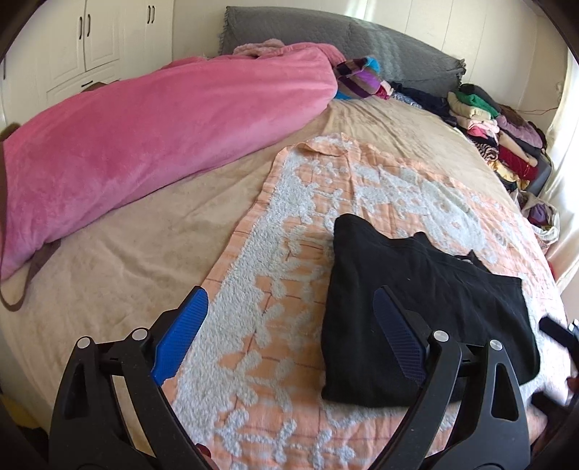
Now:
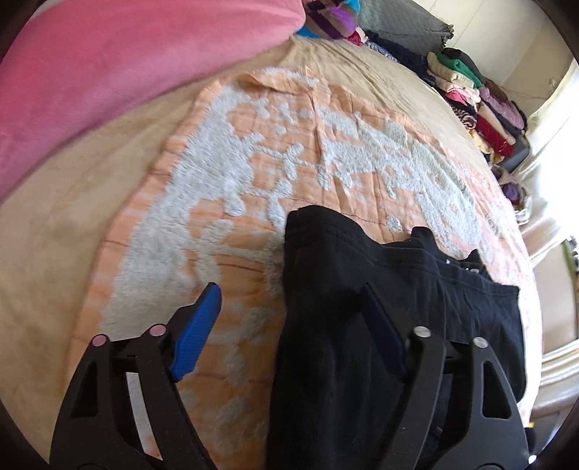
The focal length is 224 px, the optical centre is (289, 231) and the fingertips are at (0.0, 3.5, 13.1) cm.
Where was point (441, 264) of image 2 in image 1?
[432, 251]
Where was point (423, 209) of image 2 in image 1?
[426, 225]
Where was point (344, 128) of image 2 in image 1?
[369, 177]
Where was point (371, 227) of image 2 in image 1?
[385, 233]
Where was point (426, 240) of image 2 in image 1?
[421, 237]
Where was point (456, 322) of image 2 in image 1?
[445, 284]
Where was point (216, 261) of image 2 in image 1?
[299, 243]
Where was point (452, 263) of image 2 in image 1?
[444, 254]
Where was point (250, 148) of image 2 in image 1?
[312, 191]
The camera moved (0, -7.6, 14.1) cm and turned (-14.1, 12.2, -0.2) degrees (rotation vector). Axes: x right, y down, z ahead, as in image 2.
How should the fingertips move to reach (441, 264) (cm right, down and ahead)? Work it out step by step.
In image 1: (432, 251)
Lens distortion: large, but it mostly cancels out here
Without the rotation = (432, 251) rotated by (14.1, -12.2, 0.2) degrees = (373, 196)
Parallax in x = 373 - 441 = -68 px
Pixels from centre = 373 - 289 = 84 px
Depth = (focal length · move right - pixels from centre · move ahead) / parallax = (224 · 0 - 84 · 14.1) / (-68) = (0 - 1184.4) / (-68) = -1184.4 / (-68) = 17.4 cm
Right of the camera ≈ 14.5 cm
Down from the camera ≈ 3.2 cm
Offset = (right, down, depth) - fingertips = (14.5, 3.2, 17.4) - (0.0, 3.5, 13.1) = (14.5, -0.3, 4.3) cm
Between the fingers? no
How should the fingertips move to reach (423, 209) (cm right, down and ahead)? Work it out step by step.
In image 1: (426, 225)
Lens distortion: too large to triangulate
Estimated depth ≈ 25.4 cm
Right of the camera ≈ 17.6 cm
Down from the camera ≈ -2.8 cm
Offset = (right, down, depth) - fingertips = (17.6, -2.8, 25.4) - (0.0, 3.5, 13.1) = (17.6, -6.3, 12.3) cm
Between the fingers? no
